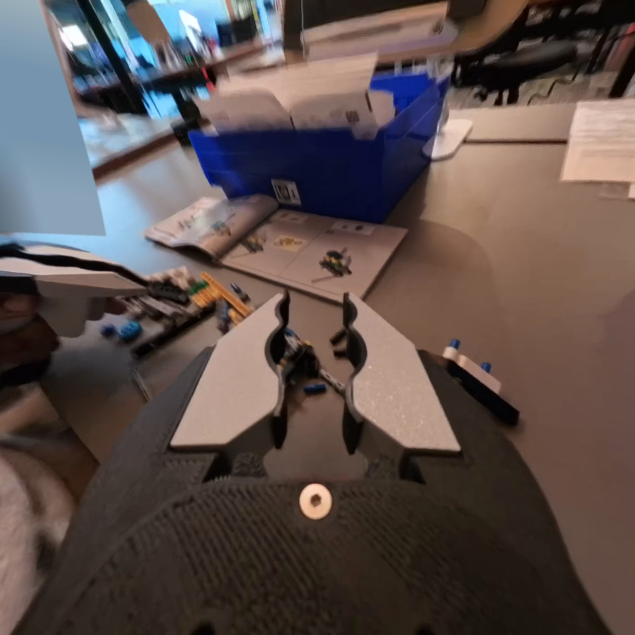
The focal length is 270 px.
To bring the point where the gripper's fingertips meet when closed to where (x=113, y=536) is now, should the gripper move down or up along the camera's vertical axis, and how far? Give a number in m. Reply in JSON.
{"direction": "down", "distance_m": 0.054}

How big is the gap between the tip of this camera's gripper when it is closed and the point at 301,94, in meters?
0.21

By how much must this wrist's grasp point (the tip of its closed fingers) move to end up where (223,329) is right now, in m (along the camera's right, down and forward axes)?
(-0.087, 0.026, 0.094)

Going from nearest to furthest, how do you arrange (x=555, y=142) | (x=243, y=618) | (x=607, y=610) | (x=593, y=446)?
(x=243, y=618) → (x=607, y=610) → (x=593, y=446) → (x=555, y=142)

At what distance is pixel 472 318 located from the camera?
8.20 inches

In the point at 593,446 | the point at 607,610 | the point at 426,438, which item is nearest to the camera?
the point at 426,438

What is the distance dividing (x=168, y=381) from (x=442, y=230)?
305 millimetres

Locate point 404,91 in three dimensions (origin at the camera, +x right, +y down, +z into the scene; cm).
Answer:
(12.0, -31.3, 36.8)

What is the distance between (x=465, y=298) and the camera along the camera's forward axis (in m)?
0.22

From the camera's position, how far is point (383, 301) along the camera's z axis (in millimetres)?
238

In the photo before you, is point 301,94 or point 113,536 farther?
point 301,94

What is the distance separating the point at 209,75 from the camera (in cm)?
207.0

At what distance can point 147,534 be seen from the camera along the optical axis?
46 mm

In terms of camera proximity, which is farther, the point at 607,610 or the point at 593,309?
the point at 593,309

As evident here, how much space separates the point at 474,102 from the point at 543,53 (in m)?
0.93

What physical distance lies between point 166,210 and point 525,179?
53.4cm

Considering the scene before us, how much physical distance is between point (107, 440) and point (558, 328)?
339 mm

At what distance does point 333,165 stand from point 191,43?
4977 mm

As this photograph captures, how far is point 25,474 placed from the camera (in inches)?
7.69

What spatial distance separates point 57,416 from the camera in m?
0.23

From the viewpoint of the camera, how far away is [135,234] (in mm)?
426

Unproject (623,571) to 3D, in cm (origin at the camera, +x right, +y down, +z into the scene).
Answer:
(13.0, 10.8, 11.3)

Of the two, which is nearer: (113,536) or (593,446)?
(113,536)

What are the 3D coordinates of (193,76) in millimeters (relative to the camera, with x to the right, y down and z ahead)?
(-984, -1912, 2111)

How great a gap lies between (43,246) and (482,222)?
0.42m

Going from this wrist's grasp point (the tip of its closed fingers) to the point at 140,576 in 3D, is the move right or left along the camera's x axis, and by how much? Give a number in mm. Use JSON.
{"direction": "left", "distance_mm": 27}

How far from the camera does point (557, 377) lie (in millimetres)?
168
